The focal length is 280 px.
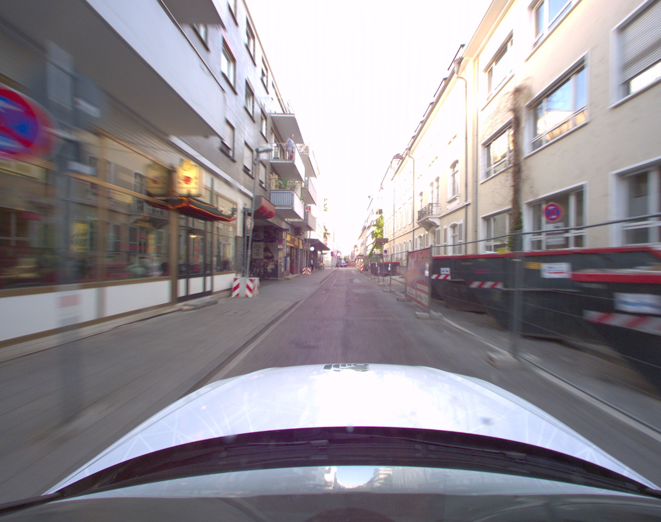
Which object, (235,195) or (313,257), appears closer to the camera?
(235,195)

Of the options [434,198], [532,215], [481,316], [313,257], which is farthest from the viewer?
[313,257]

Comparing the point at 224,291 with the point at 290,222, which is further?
the point at 290,222

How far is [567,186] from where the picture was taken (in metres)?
8.64

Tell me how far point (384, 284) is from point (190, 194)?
43.2 ft

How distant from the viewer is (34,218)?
4.34 metres

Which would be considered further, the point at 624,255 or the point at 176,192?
the point at 176,192

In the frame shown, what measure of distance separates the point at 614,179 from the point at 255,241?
1910 cm

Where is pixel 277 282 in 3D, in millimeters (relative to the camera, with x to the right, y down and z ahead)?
(-3439, 1365, 18193)

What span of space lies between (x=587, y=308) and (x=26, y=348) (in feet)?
25.1

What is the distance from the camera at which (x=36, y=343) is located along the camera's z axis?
4.28 meters

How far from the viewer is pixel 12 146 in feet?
7.93

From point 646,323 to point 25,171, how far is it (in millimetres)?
8685

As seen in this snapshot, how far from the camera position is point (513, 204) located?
36.5 feet

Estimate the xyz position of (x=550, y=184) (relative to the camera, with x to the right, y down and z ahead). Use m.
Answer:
(7.81, -2.69, 9.42)

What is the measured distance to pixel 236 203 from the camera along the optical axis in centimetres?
1160

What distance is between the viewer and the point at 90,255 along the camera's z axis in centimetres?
540

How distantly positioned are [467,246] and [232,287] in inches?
506

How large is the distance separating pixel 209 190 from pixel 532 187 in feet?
39.2

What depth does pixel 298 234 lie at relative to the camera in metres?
25.2

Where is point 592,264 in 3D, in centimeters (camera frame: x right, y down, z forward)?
(510, 7, 515)

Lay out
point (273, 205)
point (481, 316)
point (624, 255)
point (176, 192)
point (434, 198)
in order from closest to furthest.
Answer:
point (624, 255)
point (176, 192)
point (481, 316)
point (273, 205)
point (434, 198)

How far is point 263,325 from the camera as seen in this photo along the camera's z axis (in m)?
6.42
